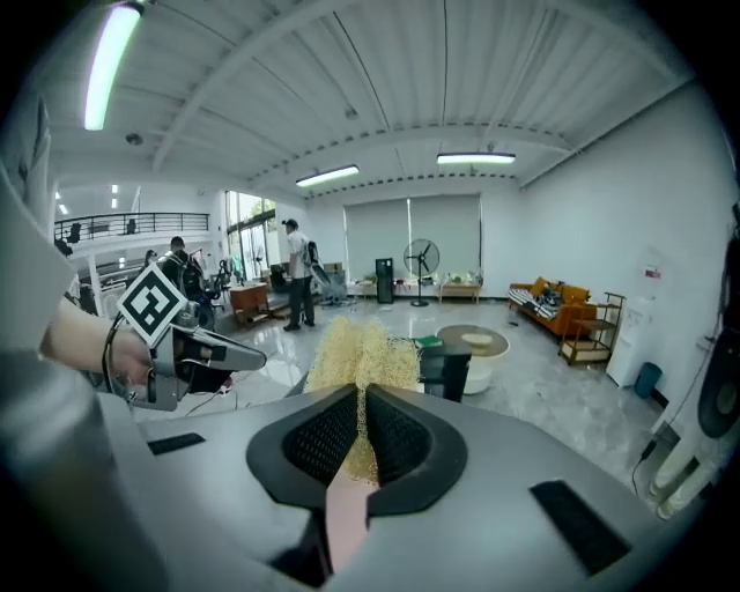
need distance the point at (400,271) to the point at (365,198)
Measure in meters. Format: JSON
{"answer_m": 1.97}
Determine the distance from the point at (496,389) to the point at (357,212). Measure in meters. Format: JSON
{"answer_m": 4.31}
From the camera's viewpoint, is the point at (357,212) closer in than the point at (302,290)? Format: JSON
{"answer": false}
